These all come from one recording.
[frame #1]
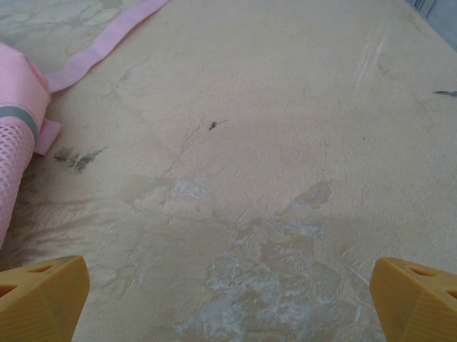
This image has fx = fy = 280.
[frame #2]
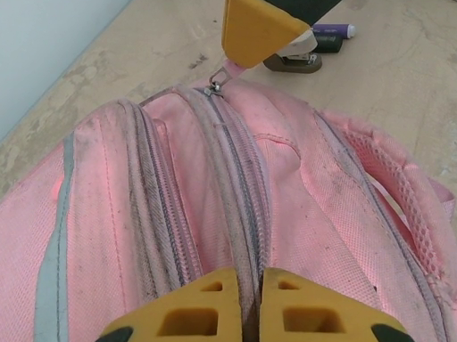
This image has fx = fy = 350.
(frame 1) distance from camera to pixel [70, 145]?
Approx. 20.2 cm.
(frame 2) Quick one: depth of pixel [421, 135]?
Approx. 28.9 cm.
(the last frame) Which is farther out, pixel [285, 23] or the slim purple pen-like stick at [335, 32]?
The slim purple pen-like stick at [335, 32].
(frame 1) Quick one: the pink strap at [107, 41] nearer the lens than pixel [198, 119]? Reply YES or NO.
NO.
